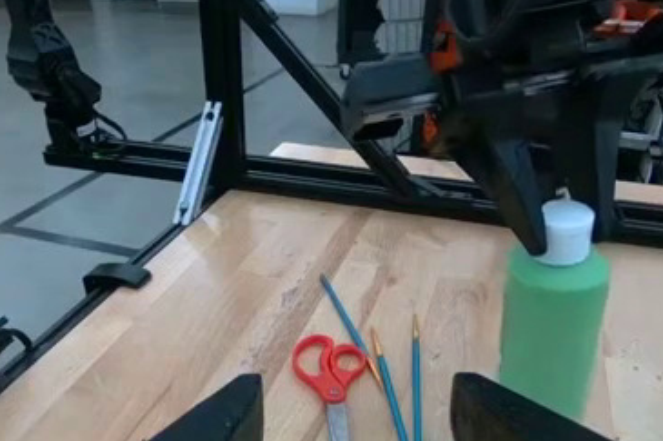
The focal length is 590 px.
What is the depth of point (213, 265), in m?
0.58
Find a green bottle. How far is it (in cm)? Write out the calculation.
Location: (560, 280)
Edges: (503, 300), (602, 313)
Size in pixels = sqrt((602 - 503)^2 + (313 - 300)^2) = 100 px
Real size ≈ 4.7 cm
Distance from the camera = focal length * real size / size in pixels = 590 * 4.7 / 100 = 27.7 cm
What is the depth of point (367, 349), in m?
0.47
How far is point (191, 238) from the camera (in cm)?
63.3
